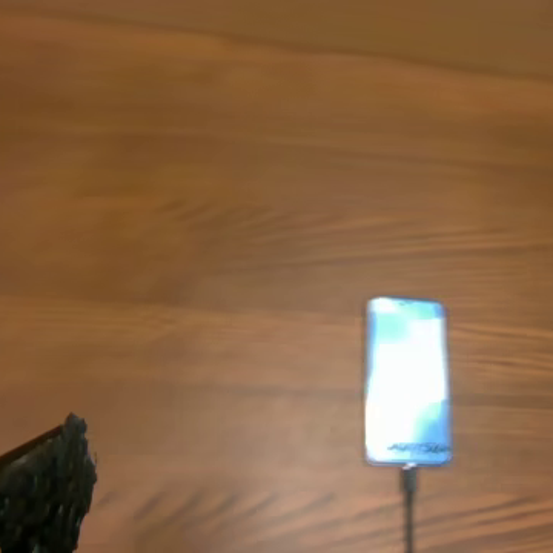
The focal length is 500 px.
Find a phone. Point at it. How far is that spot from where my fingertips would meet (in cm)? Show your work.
Where the fingertips would meet: pixel (326, 454), depth ≈ 9.5 cm
Phone: pixel (407, 377), depth ≈ 47.5 cm
Ahead = object depth - fingertip depth = 47.5 - 9.5 = 38.0 cm
Right of the fingertips ≈ 7.3 cm
Down from the fingertips ≈ 6.1 cm
Distance = √(ahead² + right² + down²) = √(38.0² + 7.3² + 6.1²) = 39.2 cm
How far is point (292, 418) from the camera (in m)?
0.448
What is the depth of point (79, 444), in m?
0.091
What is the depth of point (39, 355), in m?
0.437
